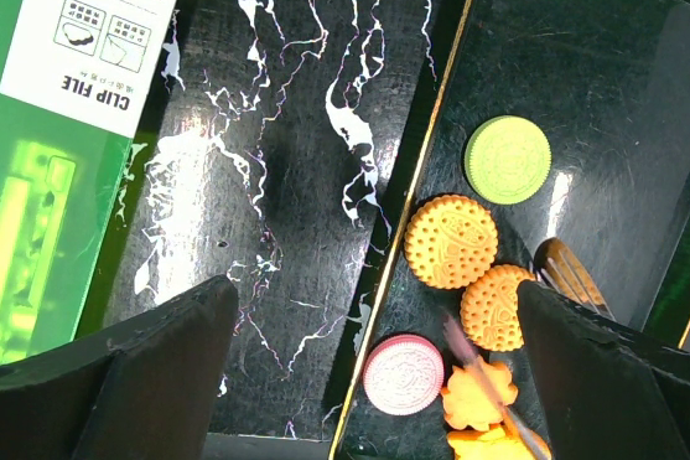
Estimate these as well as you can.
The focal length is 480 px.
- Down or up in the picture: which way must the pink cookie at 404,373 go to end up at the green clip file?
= up
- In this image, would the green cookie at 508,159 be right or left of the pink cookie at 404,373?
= right
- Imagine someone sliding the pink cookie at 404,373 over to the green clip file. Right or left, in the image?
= left
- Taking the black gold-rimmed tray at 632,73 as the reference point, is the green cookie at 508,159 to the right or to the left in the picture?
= left
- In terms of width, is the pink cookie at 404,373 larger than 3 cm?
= yes
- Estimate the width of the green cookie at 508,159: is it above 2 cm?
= yes
